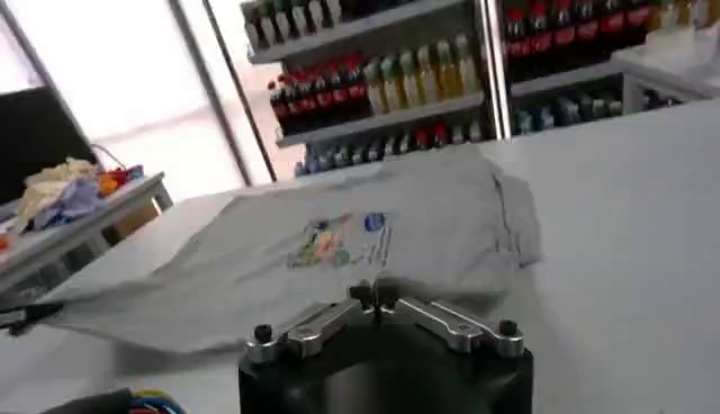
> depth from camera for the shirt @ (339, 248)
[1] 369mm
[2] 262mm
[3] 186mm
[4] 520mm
4
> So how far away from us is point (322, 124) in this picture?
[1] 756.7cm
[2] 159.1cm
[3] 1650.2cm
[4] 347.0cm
2
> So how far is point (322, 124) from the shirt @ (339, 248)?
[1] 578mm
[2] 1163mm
2
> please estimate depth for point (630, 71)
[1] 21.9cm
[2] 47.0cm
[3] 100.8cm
3
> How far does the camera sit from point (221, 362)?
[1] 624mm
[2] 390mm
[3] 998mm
2
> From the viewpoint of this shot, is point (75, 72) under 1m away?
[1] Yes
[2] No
2
